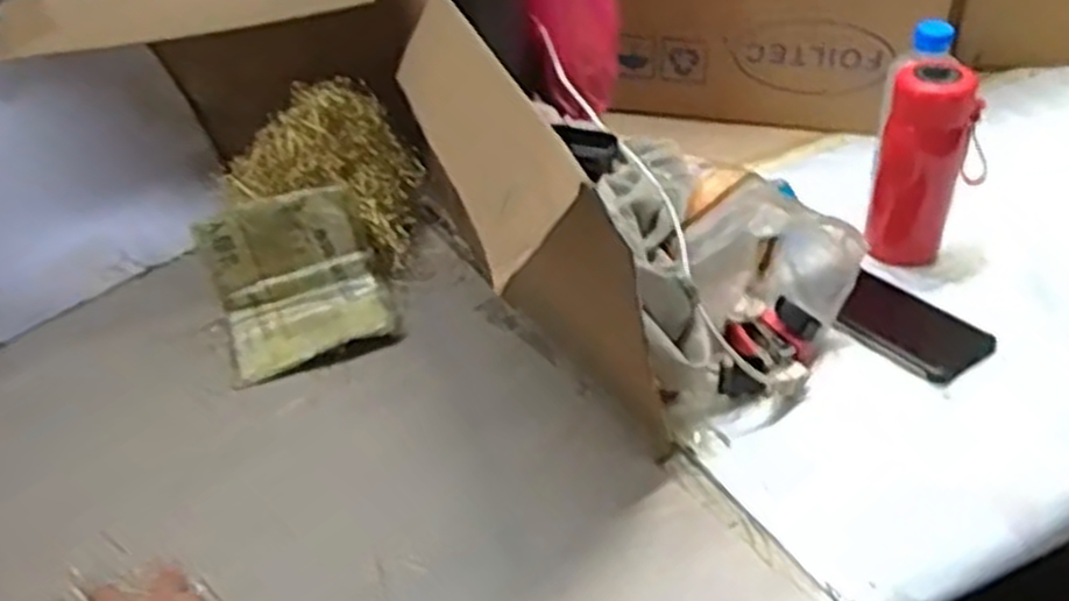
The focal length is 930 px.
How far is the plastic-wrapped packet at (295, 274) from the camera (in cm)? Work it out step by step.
Edges: (260, 198), (310, 360)
Real size ~ 15.0 cm
Size in the image = sqrt((310 - 260)**2 + (360 - 198)**2) = 170 px
Depth = focal length * real size / size in the image = 930 * 15.0 / 170 = 82.1 cm
